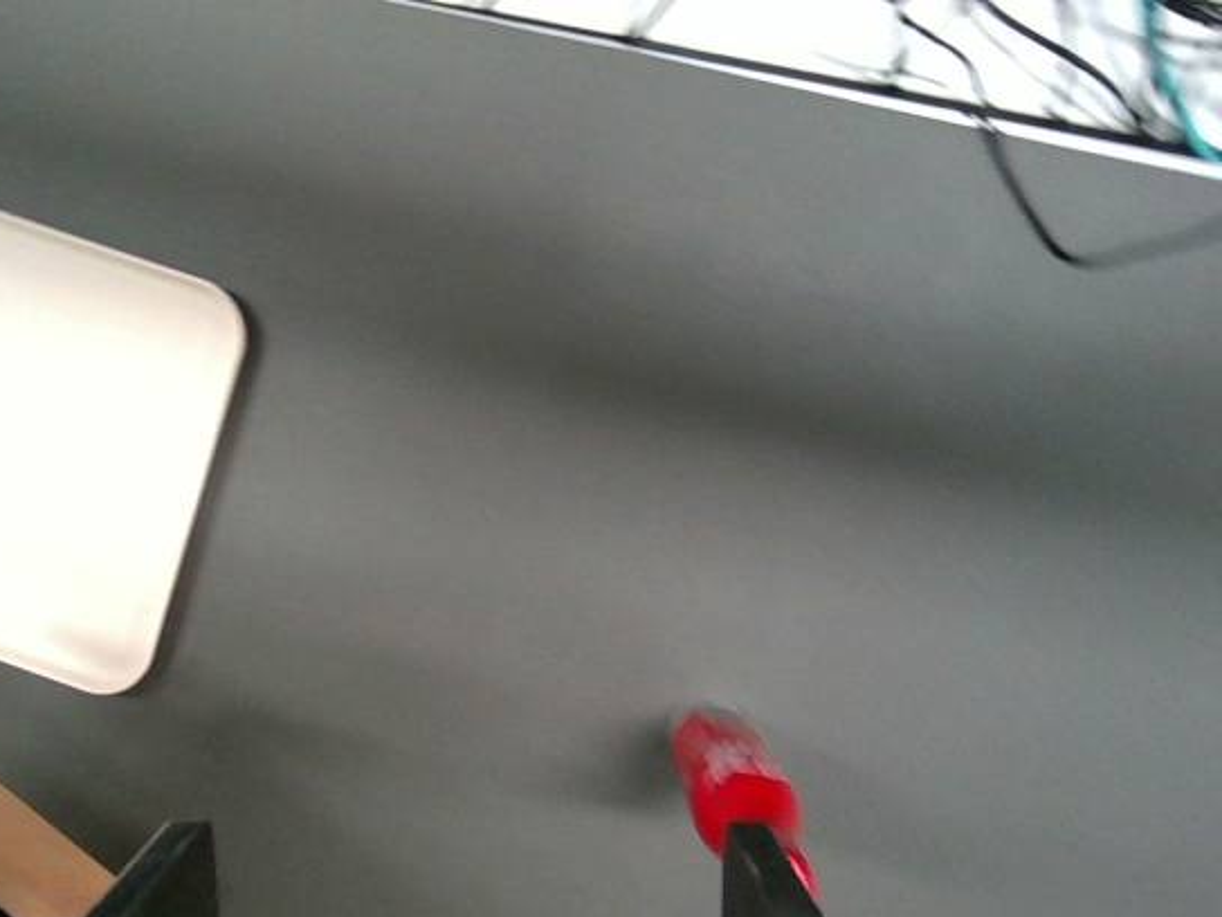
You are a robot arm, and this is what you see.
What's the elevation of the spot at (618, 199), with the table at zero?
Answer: 0 mm.
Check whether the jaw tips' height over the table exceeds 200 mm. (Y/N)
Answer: Y.
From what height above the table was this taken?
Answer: 536 mm.
